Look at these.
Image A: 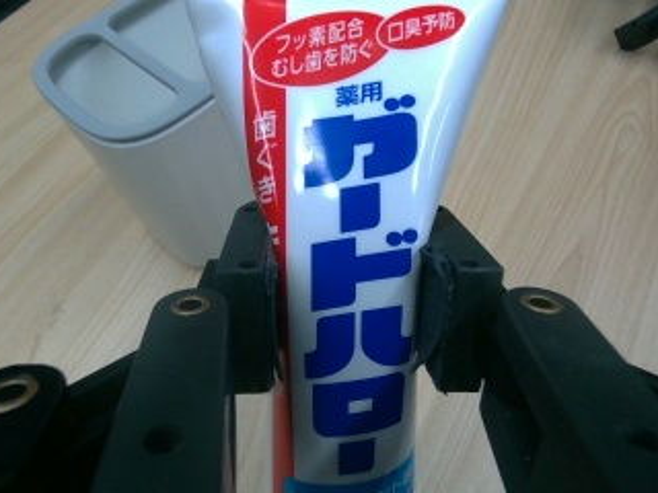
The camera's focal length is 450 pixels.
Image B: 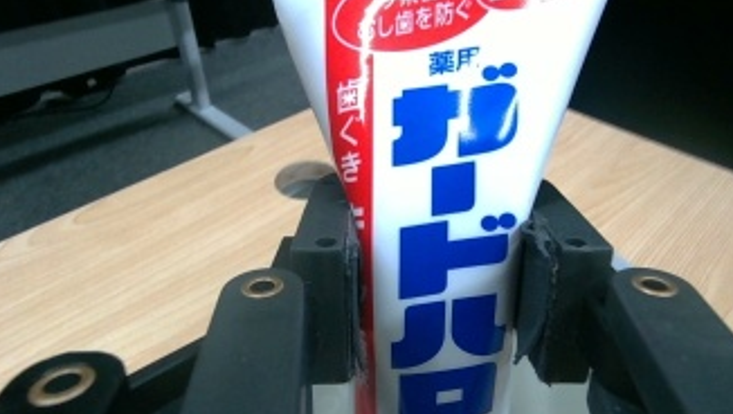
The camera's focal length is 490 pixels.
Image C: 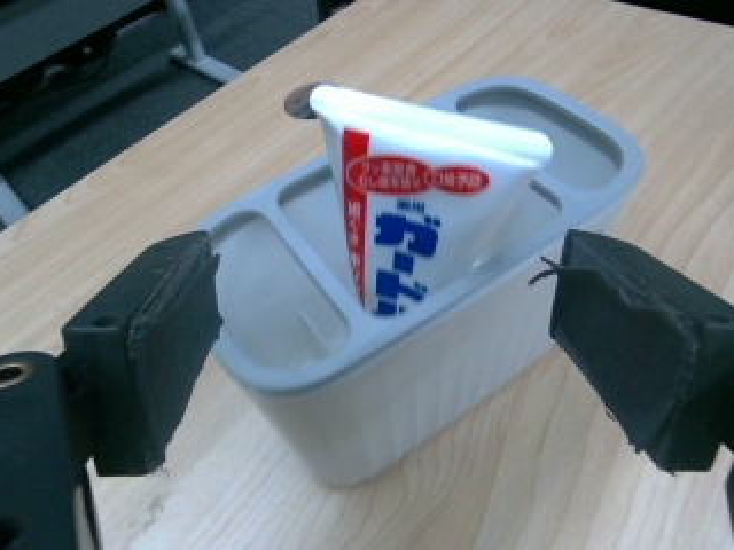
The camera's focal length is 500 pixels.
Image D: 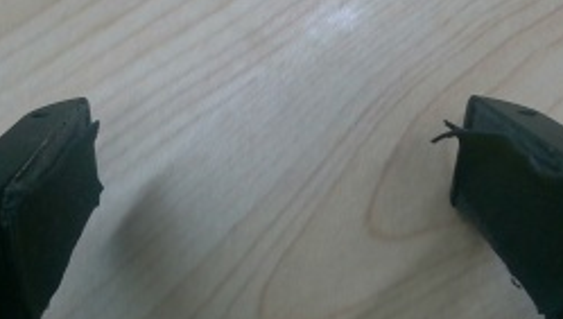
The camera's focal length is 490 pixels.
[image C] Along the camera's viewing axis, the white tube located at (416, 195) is 127 mm out.
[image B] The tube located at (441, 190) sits 87 mm from the camera.
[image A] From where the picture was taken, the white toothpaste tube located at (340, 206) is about 87 mm away.
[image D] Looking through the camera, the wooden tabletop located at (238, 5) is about 125 mm away.
